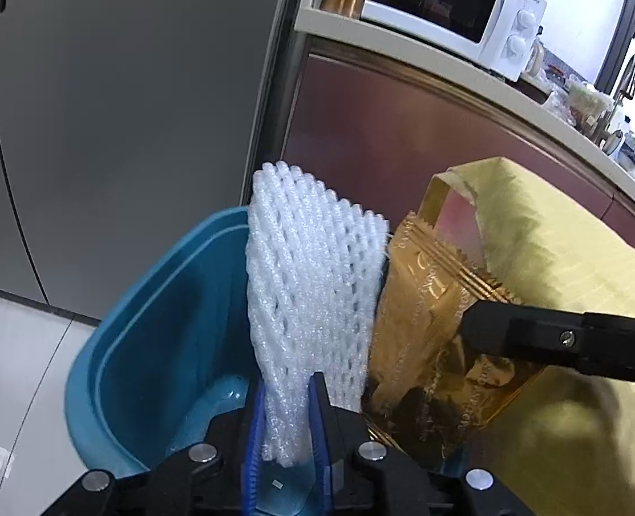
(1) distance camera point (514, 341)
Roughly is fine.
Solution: Point (514, 341) appears at a camera distance of 0.11 m.
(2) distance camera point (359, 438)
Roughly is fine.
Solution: Point (359, 438) appears at a camera distance of 0.08 m.
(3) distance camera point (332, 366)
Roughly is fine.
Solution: Point (332, 366) appears at a camera distance of 0.12 m.
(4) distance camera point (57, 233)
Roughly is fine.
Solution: Point (57, 233) appears at a camera distance of 0.57 m.
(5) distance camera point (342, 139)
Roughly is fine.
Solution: Point (342, 139) appears at a camera distance of 0.57 m.
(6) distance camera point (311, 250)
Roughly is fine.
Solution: Point (311, 250) appears at a camera distance of 0.12 m.
